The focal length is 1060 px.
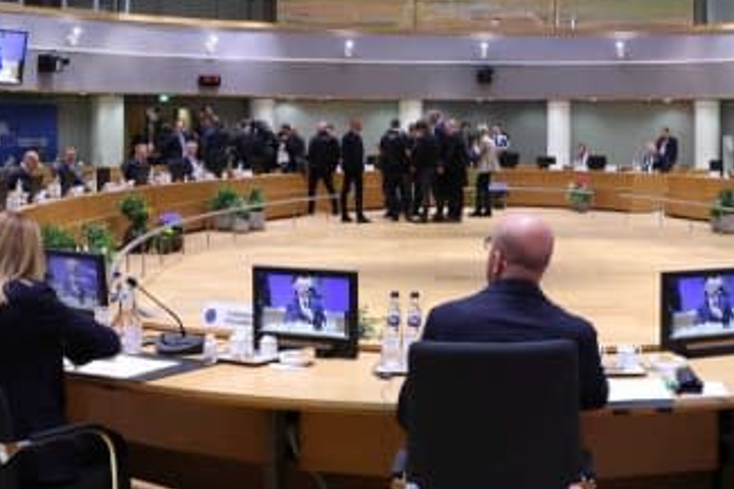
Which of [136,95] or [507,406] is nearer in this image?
[507,406]

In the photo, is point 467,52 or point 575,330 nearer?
point 575,330

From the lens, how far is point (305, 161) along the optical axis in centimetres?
2028

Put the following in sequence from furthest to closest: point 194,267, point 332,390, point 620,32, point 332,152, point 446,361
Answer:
point 620,32, point 332,152, point 194,267, point 332,390, point 446,361

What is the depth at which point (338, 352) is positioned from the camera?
4.85 meters

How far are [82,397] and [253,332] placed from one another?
82 cm

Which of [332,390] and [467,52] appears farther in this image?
[467,52]

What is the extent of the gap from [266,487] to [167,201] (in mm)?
11812

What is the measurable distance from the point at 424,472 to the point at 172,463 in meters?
2.32

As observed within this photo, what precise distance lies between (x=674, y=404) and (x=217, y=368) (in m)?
1.91

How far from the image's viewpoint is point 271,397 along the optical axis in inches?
160

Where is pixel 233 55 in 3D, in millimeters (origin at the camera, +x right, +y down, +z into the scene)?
(-2819, -4062, 22829)

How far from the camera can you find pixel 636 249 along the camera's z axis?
13812 millimetres

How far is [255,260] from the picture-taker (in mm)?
12773

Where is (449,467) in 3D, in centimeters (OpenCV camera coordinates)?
(25, 63, 314)

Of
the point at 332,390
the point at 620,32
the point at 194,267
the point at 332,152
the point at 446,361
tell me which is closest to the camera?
the point at 446,361

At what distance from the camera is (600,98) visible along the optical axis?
22.9 meters

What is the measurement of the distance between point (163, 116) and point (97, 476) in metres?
20.2

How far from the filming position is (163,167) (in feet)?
55.8

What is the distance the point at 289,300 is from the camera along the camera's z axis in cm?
500

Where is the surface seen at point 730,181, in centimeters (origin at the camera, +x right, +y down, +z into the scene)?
(611, -103, 1720)

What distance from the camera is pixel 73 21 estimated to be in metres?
21.3

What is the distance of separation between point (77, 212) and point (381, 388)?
931cm
